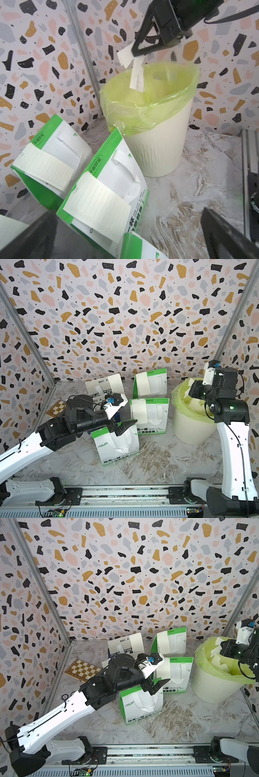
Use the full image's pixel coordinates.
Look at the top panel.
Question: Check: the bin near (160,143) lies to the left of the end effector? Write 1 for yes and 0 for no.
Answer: 0

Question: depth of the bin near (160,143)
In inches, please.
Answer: 16.2 in

